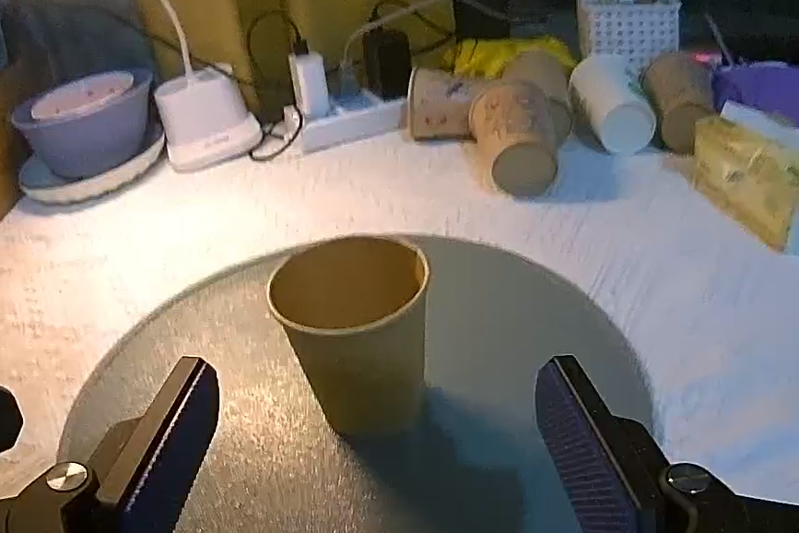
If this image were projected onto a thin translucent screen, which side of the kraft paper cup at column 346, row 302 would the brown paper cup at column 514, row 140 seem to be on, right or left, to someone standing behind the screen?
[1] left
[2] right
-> 1
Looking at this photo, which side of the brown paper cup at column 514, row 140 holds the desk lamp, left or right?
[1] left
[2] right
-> 1
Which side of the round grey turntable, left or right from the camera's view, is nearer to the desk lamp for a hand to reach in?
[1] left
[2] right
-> 1
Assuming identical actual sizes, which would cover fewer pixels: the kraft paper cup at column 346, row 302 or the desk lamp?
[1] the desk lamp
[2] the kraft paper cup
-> 1
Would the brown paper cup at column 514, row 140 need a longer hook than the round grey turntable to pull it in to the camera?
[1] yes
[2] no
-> 1
